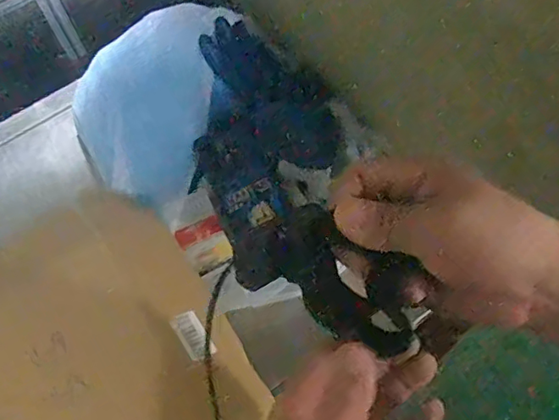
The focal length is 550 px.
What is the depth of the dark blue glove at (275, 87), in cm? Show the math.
Opposite edges: (214, 27), (333, 161)
Actual size ≈ 22.5 cm
Apparent size = sqrt((333 - 214)^2 + (161 - 27)^2) = 179 px
Distance = focal length * actual size / apparent size = 550 * 22.5 / 179 = 69.1 cm
